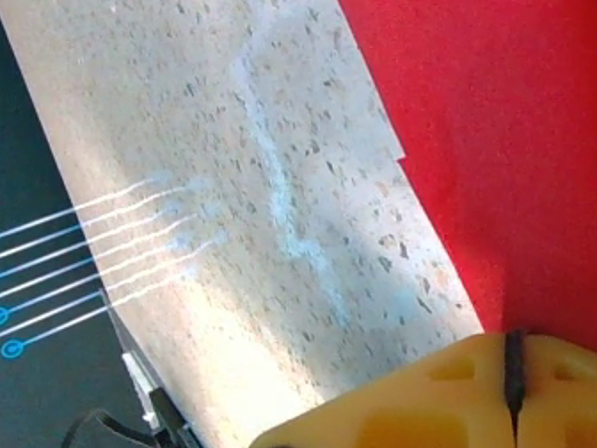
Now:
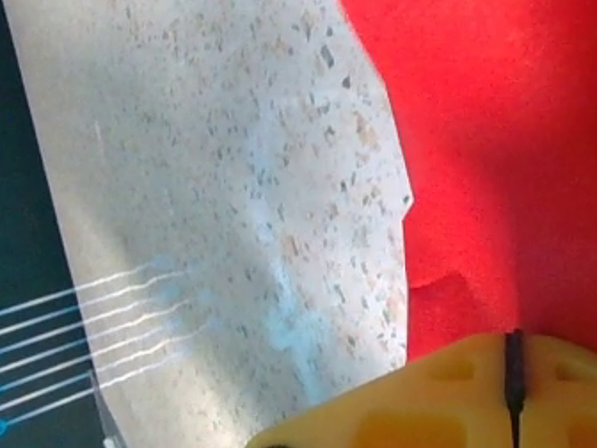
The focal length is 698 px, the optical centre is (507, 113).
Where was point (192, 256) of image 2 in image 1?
[137, 46]
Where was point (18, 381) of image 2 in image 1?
[30, 301]
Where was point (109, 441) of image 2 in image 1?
[128, 356]
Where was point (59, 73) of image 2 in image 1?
out of view
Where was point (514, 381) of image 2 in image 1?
on the gripper
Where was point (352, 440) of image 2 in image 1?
on the gripper
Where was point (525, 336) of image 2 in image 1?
on the gripper
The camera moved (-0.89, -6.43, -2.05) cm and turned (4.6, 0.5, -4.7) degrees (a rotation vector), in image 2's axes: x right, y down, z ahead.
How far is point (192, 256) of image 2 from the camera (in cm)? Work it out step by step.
Same point in image 1: (137, 46)
Lens distortion: small
Corrected for the turn = (137, 46) rotated by (-4.6, -0.5, 4.7) degrees = (136, 72)
Disparity in y = 72 - 256 = -184 px
Pixels from centre = 72 - 113 = -41 px
Depth = (focal length * move down - pixels from centre * move ahead) / disparity = (698 * (-6.43) - (-41) * (-2.05)) / (-184) = (-4488.14 - 84.05) / (-184) = -4572.19 / (-184) = 24.8 cm
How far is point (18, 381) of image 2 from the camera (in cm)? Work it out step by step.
Same point in image 1: (30, 301)
Lens distortion: too large to triangulate
Depth by eye ≈ 66.6 cm
